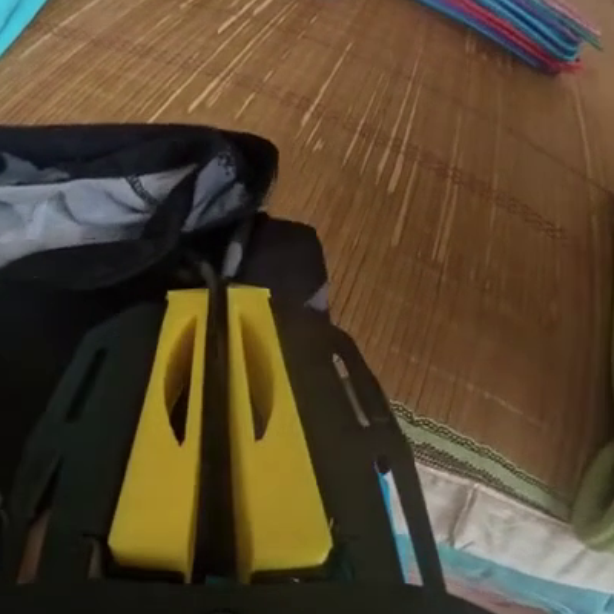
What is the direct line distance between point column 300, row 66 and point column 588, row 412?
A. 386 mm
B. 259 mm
A

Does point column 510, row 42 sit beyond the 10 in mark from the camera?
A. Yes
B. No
A

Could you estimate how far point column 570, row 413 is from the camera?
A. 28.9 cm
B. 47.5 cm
A

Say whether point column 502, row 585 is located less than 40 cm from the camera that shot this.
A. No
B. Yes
B

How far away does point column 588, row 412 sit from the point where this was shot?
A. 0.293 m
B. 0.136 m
A

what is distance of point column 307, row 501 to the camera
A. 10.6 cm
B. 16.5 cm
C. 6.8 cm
C

